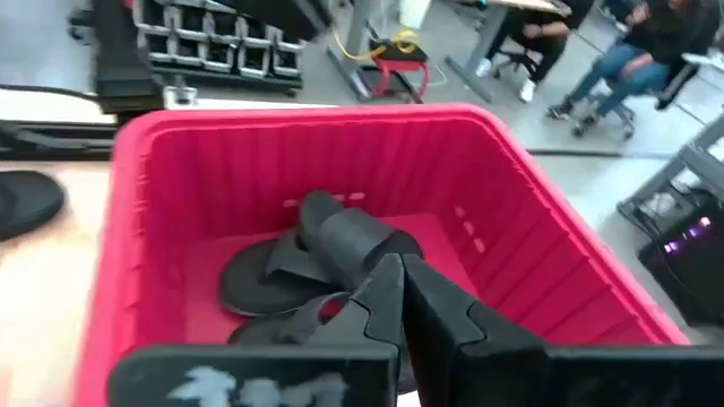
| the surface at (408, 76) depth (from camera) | 287 cm. |
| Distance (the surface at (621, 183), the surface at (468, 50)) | 201 cm. |
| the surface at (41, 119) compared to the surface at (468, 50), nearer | The surface at (41, 119). |
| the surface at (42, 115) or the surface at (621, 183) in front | The surface at (42, 115). |
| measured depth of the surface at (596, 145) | 306 cm. |
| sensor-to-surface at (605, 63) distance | 289 cm. |
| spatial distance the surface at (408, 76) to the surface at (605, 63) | 158 cm. |
